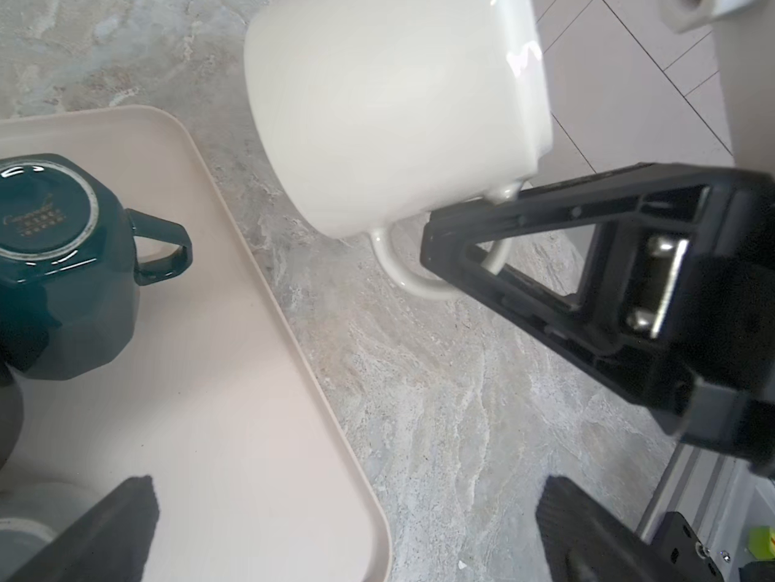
Operator: Would 'it's to the left of the dark teal mug seen at 45,274' be a correct hint for locating the white mug seen at 397,90 in this photo?
[1] yes
[2] no
Robot: 2
Operator: If the camera were pointing due north, would the white mug seen at 397,90 be east or west of the dark teal mug seen at 45,274?
[1] west
[2] east
Robot: 2
